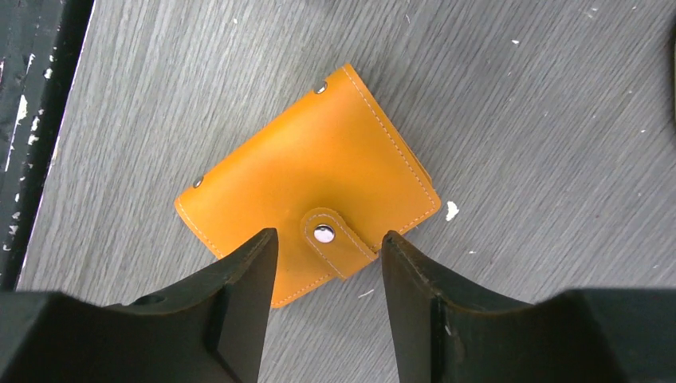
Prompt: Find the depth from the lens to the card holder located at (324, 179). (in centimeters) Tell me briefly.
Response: Roughly 15.1 centimetres.

